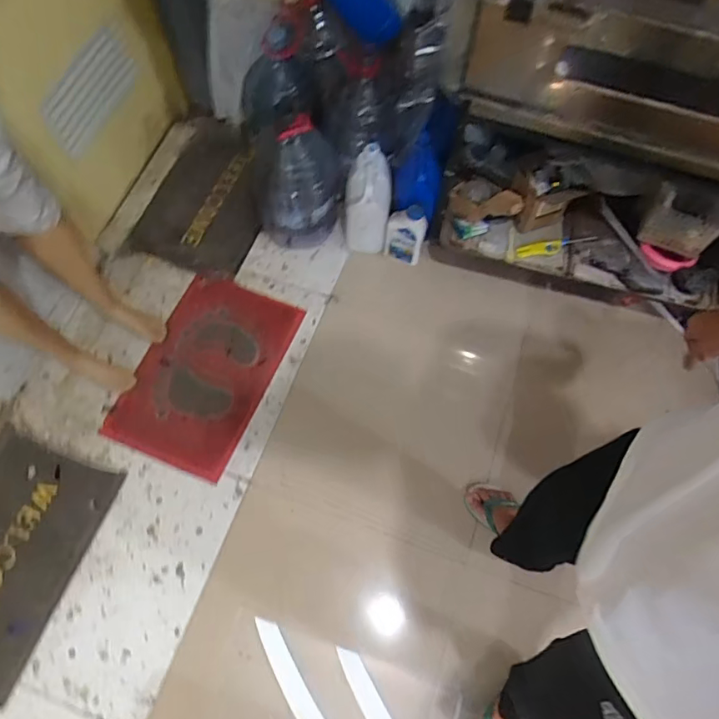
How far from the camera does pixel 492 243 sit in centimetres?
151.1

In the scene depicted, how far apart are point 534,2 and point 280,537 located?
1326 millimetres

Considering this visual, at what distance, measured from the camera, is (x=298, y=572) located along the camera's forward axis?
1.35 m

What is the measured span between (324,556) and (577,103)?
1.27 meters

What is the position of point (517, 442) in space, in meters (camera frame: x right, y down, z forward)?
(0.460, 0.242, 1.489)

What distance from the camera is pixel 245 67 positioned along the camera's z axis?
1.80 metres

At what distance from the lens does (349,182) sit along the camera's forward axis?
1.57 meters

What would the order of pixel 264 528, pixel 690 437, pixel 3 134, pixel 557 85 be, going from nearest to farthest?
pixel 690 437
pixel 3 134
pixel 557 85
pixel 264 528

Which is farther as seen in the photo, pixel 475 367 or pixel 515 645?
pixel 475 367

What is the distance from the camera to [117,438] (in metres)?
1.41

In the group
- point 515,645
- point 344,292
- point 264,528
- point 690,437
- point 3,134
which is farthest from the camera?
point 344,292

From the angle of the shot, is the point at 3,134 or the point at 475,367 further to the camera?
the point at 475,367

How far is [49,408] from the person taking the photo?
143.8cm

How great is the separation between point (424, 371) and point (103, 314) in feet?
3.27

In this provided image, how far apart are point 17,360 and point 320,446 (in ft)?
2.81

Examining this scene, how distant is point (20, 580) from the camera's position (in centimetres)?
129.3

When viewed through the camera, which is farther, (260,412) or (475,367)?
(475,367)

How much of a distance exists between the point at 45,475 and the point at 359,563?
0.90 metres

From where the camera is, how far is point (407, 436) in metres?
1.62

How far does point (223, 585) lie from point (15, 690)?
1.647 feet

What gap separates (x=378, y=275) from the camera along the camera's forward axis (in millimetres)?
1632

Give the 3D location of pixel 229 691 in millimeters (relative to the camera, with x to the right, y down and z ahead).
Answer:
(-306, 785, 1209)

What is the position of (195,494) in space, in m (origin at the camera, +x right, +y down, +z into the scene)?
(-0.437, 0.359, 1.363)
